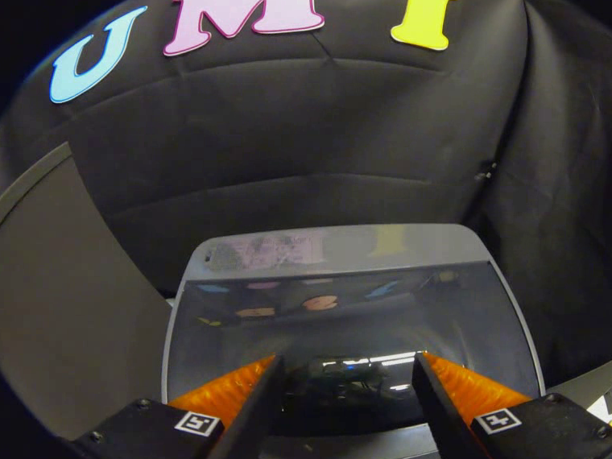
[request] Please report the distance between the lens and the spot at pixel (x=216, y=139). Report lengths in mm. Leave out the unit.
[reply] 501
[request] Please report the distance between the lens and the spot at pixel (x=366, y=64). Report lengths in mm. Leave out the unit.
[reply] 423
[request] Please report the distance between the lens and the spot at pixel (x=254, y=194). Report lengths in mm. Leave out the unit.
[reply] 592
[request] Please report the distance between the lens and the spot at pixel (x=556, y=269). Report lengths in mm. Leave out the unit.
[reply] 473
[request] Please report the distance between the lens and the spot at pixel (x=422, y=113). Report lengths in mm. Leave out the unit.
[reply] 500
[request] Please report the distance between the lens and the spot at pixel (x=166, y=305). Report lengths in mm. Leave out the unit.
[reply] 288
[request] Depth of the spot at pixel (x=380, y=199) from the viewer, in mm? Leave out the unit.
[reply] 640
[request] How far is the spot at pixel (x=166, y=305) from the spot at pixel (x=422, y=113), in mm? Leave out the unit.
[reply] 627
